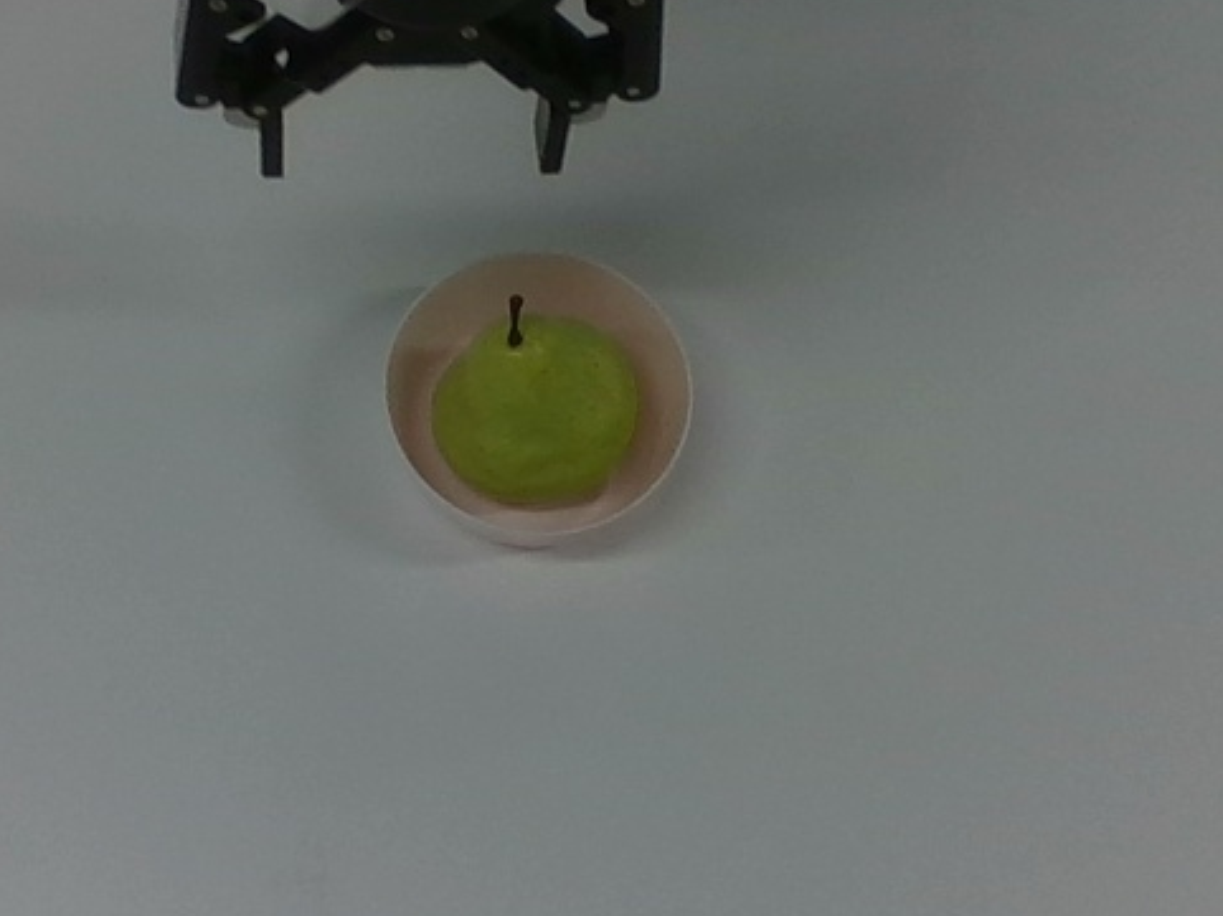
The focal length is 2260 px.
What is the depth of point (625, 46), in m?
0.691
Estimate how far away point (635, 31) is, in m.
0.684
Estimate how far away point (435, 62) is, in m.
0.694
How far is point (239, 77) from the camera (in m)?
0.706
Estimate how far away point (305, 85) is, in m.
0.691
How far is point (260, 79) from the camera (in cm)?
70.9
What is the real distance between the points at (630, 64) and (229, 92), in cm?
12.5
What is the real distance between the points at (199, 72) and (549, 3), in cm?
10.9
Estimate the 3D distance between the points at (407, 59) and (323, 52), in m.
0.028
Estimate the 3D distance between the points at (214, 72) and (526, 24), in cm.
9.6
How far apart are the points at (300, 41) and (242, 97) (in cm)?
3.0
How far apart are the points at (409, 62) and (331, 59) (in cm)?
2.7
